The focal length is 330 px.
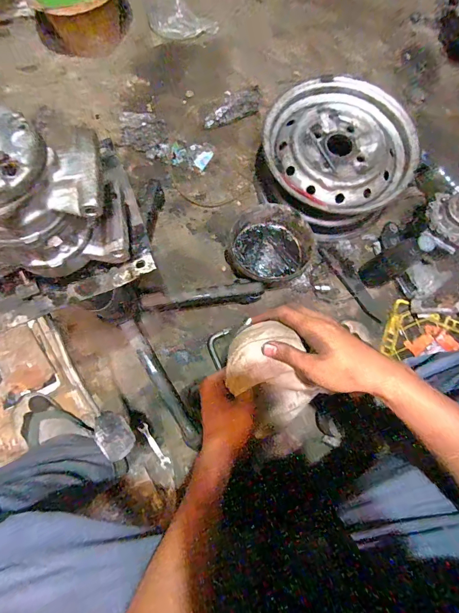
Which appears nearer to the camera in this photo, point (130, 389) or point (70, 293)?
point (70, 293)

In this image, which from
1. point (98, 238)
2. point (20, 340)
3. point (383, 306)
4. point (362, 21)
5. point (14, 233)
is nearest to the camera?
point (14, 233)

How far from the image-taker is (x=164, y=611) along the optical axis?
0.984 ft

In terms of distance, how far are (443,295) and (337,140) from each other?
45.2 cm

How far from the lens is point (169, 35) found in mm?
961

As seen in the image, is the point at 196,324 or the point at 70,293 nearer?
the point at 70,293

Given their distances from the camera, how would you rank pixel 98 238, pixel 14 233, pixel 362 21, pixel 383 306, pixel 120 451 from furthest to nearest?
pixel 362 21 > pixel 383 306 > pixel 120 451 > pixel 98 238 > pixel 14 233

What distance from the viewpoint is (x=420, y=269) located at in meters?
0.808

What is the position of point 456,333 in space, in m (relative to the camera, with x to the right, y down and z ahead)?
(0.552, 0.065, 0.812)

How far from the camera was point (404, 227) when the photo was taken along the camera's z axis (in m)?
0.802

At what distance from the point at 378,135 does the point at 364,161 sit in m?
0.068

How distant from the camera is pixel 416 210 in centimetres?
77.2

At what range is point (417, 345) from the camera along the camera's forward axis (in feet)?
2.616

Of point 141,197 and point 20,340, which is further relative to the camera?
point 141,197

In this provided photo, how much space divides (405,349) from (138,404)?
63.3 cm

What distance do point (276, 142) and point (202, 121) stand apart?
0.260 metres

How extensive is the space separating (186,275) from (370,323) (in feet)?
1.492

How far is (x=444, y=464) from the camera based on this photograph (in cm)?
33.2

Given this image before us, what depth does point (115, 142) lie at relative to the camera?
0.870 m

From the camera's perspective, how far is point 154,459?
71.9 centimetres

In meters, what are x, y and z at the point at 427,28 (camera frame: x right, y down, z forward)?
(0.553, -0.775, 0.934)

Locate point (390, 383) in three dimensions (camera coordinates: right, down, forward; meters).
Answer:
(0.171, 0.081, 0.354)

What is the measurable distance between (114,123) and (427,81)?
0.888m
